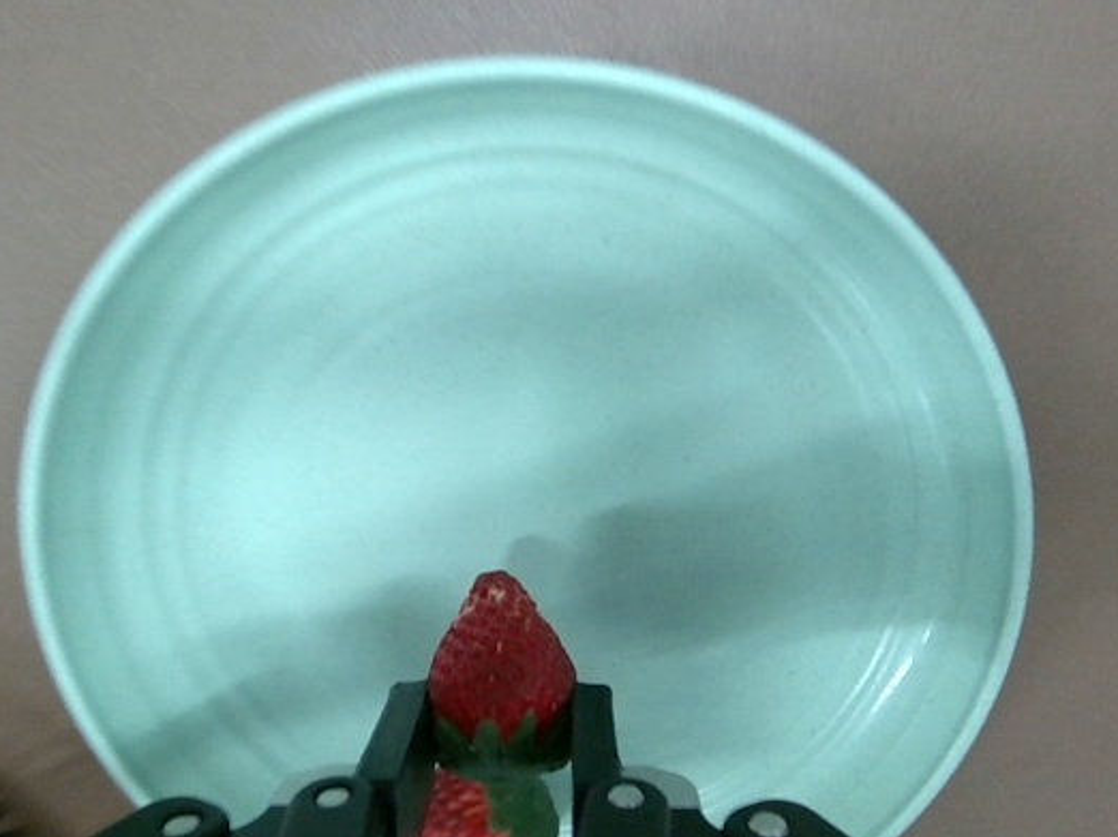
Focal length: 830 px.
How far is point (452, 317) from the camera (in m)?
0.169
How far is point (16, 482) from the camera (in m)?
0.188
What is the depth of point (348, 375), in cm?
17.3
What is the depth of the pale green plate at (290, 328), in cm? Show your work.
True size ≈ 18.8 cm
Edge pixels: (29, 423), (1026, 470)
Apparent size = sqrt((1026 - 29)^2 + (470 - 423)^2) = 998 px
Depth = focal length * true size / apparent size = 830 * 18.8 / 998 = 15.6 cm
